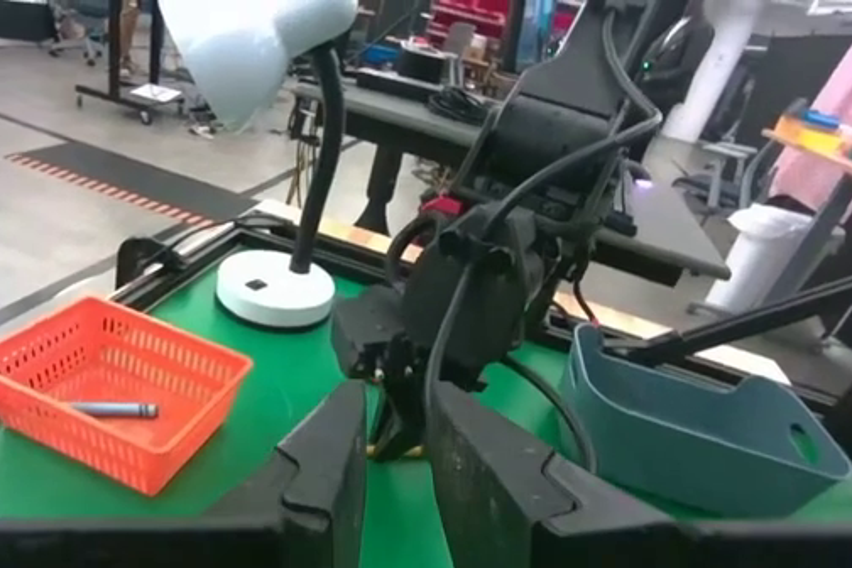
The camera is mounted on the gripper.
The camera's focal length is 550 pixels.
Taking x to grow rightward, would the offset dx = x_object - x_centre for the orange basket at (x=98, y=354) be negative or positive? negative
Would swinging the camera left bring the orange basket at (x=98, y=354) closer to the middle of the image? yes
